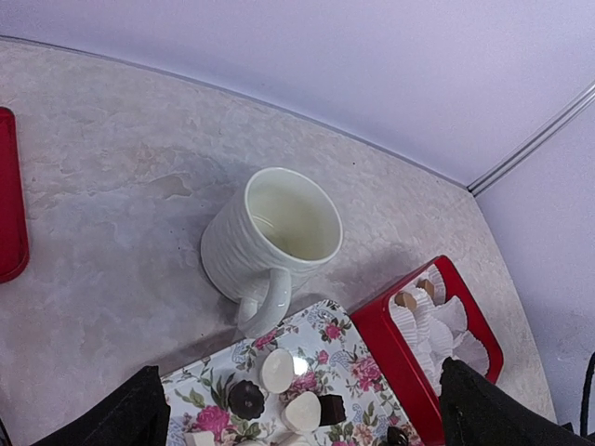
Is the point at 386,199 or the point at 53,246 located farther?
the point at 386,199

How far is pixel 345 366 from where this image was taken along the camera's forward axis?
0.297 meters

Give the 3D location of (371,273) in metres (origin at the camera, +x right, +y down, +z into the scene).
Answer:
(0.091, 0.062, 0.398)

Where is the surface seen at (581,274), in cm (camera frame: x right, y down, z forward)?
(68.3, 12.3, 57.8)

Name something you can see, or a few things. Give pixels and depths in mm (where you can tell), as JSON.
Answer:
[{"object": "cream mug", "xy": [274, 237]}, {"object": "red box", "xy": [390, 348], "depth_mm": 287}]

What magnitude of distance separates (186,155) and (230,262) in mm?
150

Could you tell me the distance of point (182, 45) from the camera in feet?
1.274

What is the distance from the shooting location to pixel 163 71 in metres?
0.407

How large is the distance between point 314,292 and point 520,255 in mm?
703

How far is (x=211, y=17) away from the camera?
36.3 cm

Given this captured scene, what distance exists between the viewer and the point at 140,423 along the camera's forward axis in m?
0.076

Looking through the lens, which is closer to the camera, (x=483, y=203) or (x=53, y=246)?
(x=53, y=246)

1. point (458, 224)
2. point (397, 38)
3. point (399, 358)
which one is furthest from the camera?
point (458, 224)

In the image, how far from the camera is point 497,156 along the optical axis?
771 mm

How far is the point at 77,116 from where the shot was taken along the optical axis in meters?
0.275

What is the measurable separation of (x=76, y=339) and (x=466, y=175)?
0.909 meters

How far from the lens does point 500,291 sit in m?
0.608

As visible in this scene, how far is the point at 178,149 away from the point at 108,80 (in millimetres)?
134
